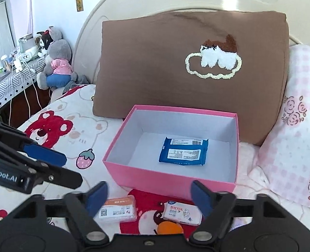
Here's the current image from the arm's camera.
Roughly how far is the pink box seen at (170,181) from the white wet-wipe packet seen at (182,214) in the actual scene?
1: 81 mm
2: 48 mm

1

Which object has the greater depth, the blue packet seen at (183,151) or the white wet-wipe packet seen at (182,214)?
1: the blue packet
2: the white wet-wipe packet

1

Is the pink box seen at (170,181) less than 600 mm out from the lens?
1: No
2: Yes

2

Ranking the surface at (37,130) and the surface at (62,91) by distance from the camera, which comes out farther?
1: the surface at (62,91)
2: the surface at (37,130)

1

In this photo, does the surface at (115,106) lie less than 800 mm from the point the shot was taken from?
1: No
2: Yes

2

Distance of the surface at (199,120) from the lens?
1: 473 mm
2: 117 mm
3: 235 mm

1

